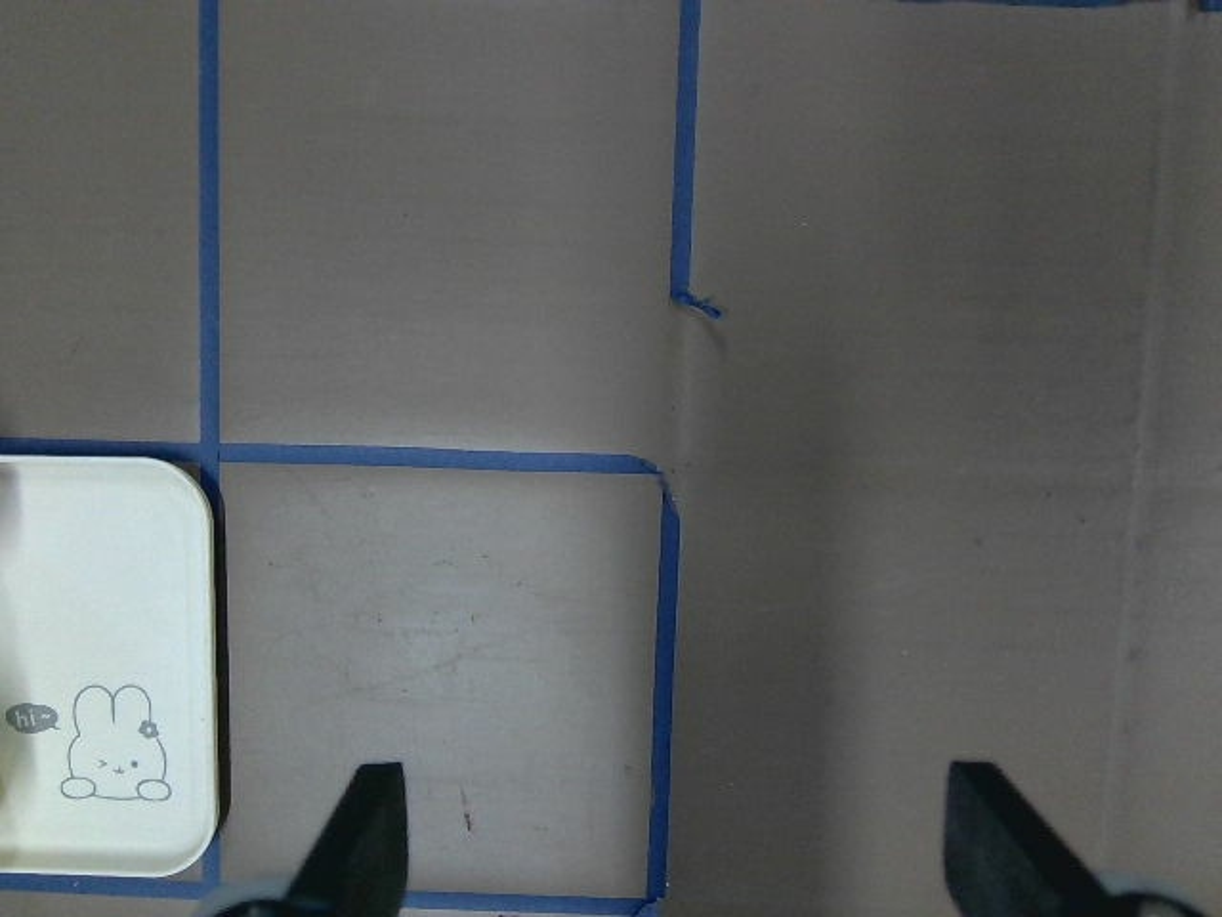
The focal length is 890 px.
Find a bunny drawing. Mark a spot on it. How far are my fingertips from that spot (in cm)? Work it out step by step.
Where the fingertips would meet: pixel (684, 779), depth ≈ 16.0 cm
Bunny drawing: pixel (117, 753), depth ≈ 47.3 cm
Ahead = object depth − fingertip depth = 47.3 − 16.0 = 31.3 cm
Right of the fingertips ≈ -27.9 cm
Down from the fingertips ≈ 9.9 cm
Distance = √(ahead² + right² + down²) = √(31.3² + (-27.9)² + 9.9²) = 43.1 cm
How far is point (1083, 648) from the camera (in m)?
0.47
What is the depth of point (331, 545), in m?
0.47
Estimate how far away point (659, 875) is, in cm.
47.7
